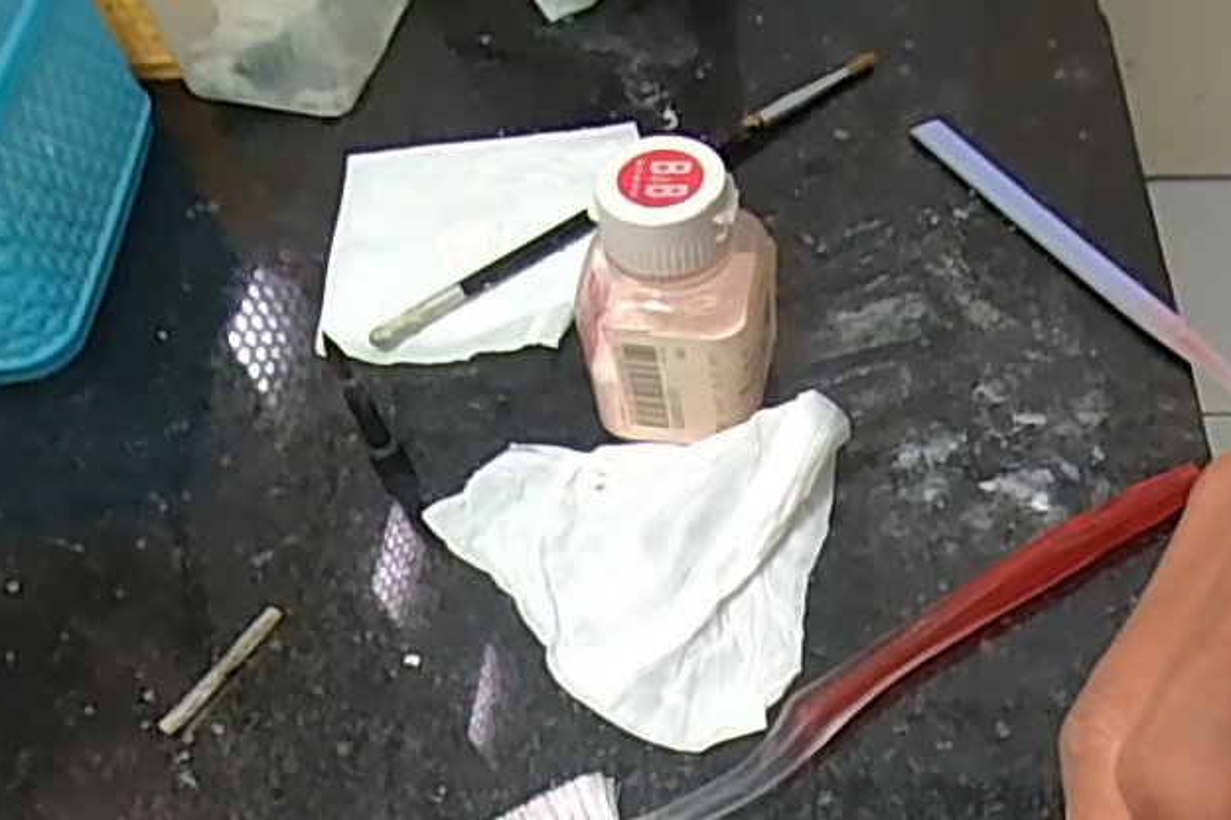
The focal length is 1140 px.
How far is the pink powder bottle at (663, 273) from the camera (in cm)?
27.0
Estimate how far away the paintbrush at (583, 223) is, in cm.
34.3
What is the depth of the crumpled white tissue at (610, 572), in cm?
26.4
